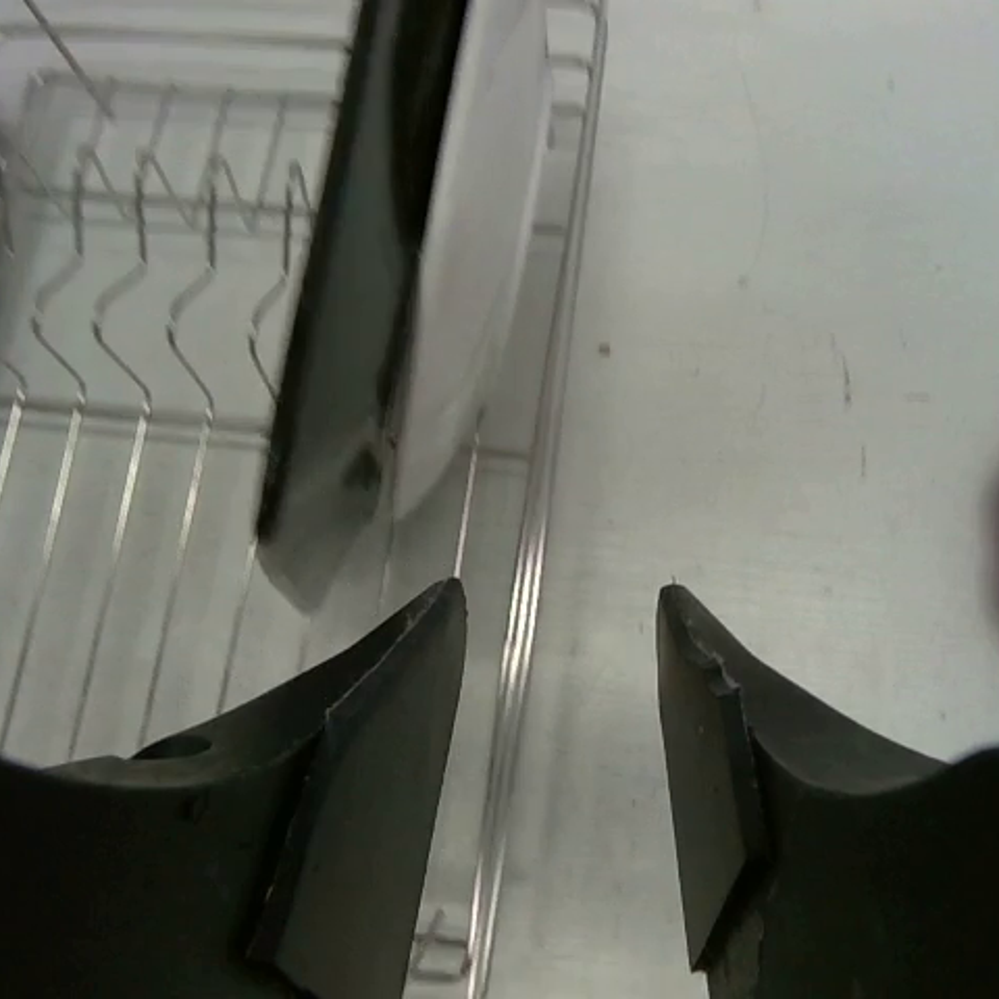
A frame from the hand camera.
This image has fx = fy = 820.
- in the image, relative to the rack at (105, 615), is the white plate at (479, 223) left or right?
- Right
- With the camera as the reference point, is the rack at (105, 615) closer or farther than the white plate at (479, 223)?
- Farther
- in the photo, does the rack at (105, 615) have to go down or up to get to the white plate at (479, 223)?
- Up
